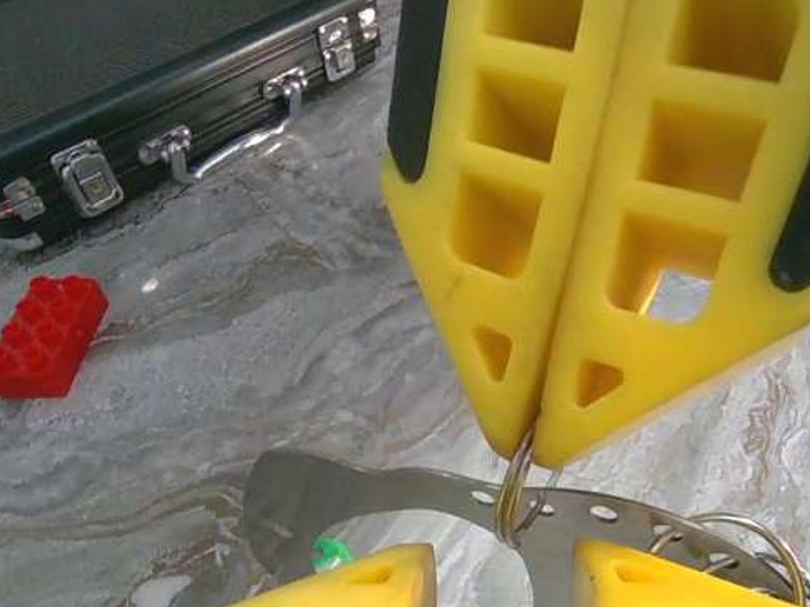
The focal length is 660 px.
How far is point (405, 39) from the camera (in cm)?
7.2
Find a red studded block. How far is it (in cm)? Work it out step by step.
Location: (42, 337)
Endpoints: (16, 398), (75, 275)
Apparent span = √((75 - 16)² + (398 - 275)²) = 136 px
Actual span ≈ 6.7 cm
Distance from the camera = focal length · actual span / apparent span = 660 · 6.7 / 136 = 32.5 cm
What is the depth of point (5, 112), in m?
0.355
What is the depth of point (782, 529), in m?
0.272
